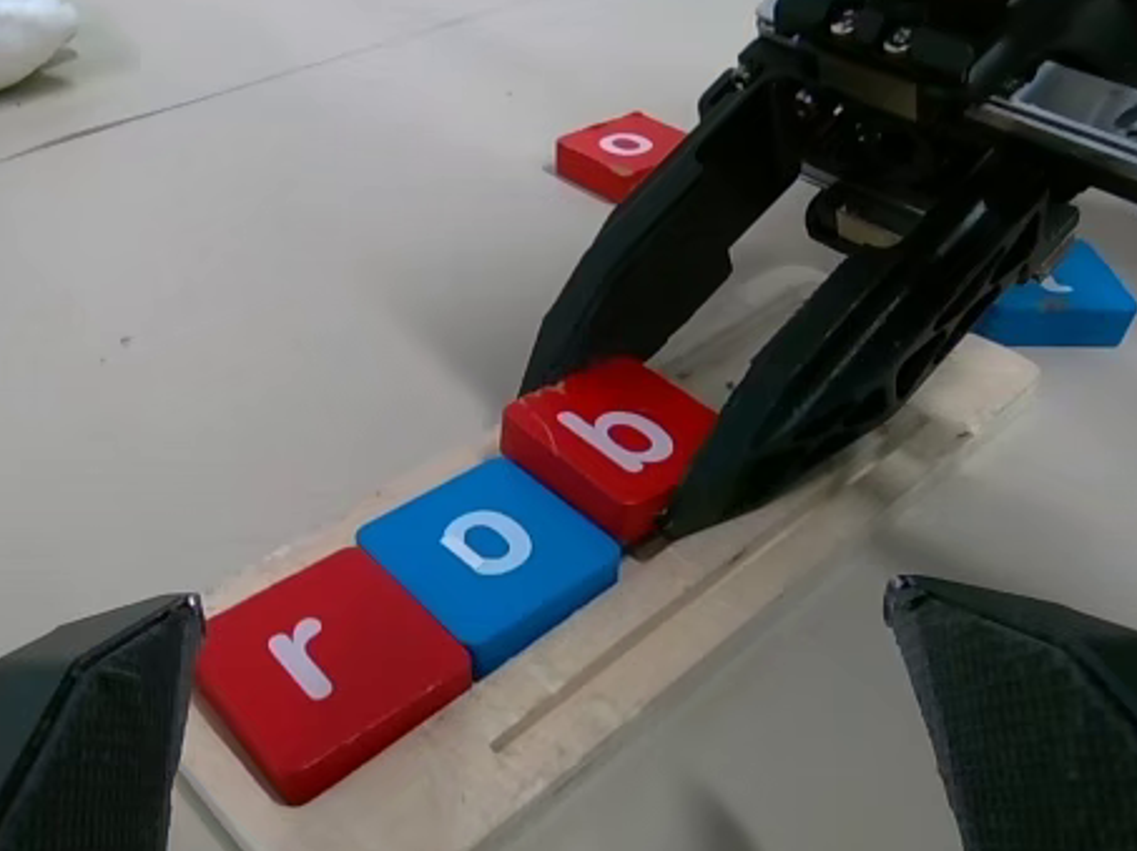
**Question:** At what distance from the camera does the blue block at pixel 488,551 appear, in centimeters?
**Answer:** It's about 15.4 centimeters away.

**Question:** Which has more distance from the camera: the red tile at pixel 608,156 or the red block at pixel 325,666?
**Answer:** The red tile is more distant.

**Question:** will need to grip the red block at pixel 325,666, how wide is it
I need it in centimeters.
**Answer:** I'd estimate 3.3 centimeters.

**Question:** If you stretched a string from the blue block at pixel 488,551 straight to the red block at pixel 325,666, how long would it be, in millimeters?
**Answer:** Just about 32 millimeters.

